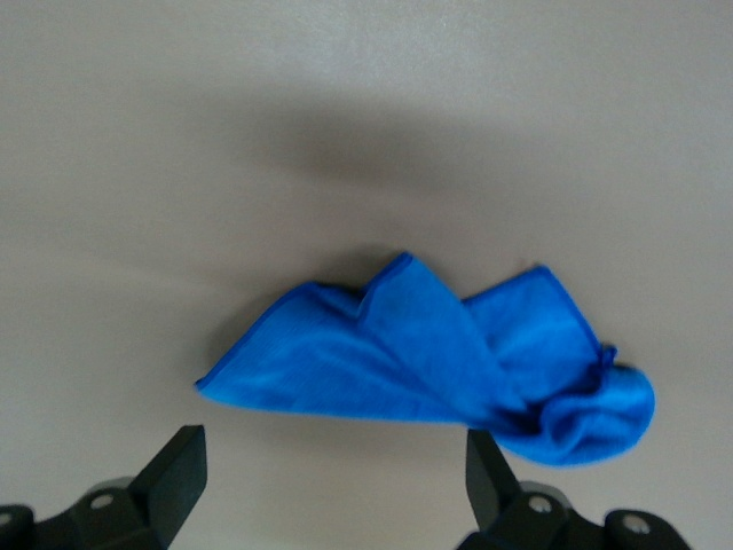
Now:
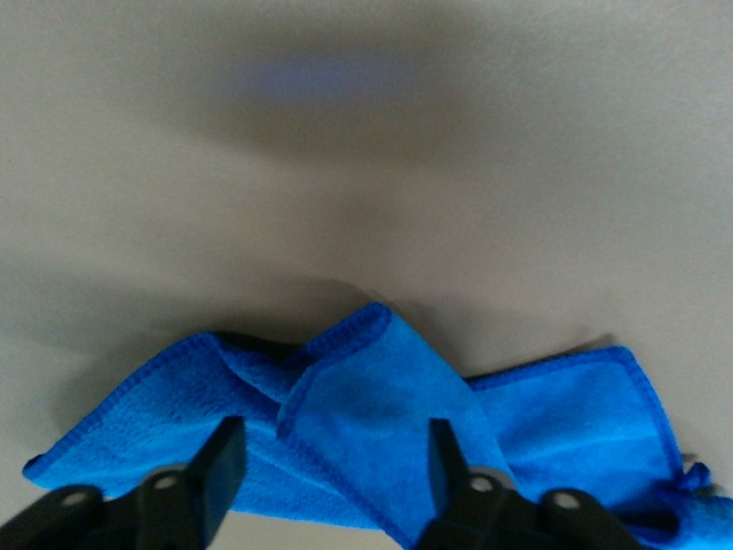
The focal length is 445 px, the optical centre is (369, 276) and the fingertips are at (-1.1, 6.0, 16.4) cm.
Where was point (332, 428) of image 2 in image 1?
[385, 326]
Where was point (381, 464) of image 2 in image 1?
[418, 348]
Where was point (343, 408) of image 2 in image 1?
[391, 314]
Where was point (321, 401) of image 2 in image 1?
[378, 311]
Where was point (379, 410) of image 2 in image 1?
[412, 313]
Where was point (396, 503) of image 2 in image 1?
[428, 371]
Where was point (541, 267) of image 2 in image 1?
[489, 224]
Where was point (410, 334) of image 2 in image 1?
[424, 268]
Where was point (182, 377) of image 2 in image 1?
[297, 308]
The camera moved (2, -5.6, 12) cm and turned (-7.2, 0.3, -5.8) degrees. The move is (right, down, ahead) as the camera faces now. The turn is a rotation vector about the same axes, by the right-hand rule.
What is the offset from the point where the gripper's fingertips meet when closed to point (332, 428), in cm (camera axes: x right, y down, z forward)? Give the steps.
Match in image 1: (385, 326)
Lens distortion: small
Without the rotation = (385, 326) rotated by (7.2, -0.3, 5.8) degrees = (380, 271)
Disparity in y = 271 − 428 = -157 px
Pixels from centre = 271 − 276 = -5 px
Depth = (focal length × move down − pixels from centre × move ahead) / disparity = (445 × (-5.6) − (-5) × 12) / (-157) = (-2492 − (-60)) / (-157) = -2432 / (-157) = 15.5 cm
Right of the camera = (x − centre x) × depth / focal length = (332 − 369) × 15.5 / 445 = -1.3 cm
Down from the camera = (y − centre y) × depth / focal length = (428 − 276) × 15.5 / 445 = 5.3 cm
Offset = (right, down, depth) − fingertips = (-1.3, 5.3, 15.5) − (-1.1, 6.0, 16.4) = (-0.2, -0.7, -0.9) cm
Between the fingers? yes
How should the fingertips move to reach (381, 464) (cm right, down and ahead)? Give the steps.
Match in image 1: (418, 348)
Lens distortion: small
Without the rotation = (418, 348) rotated by (7.2, -0.3, 5.8) degrees = (410, 296)
Disparity in y = 296 − 464 = -168 px
Pixels from centre = 296 − 276 = 20 px
Depth = (focal length × move down − pixels from centre × move ahead) / disparity = (445 × (-5.6) − 20 × 12) / (-168) = (-2492 − 240) / (-168) = -2732 / (-168) = 16.3 cm
Right of the camera = (x − centre x) × depth / focal length = (381 − 369) × 16.3 / 445 = 0.4 cm
Down from the camera = (y − centre y) × depth / focal length = (464 − 276) × 16.3 / 445 = 6.9 cm
Offset = (right, down, depth) − fingertips = (0.4, 6.9, 16.3) − (-1.1, 6.0, 16.4) = (1.5, 0.9, -0.1) cm
Between the fingers? yes
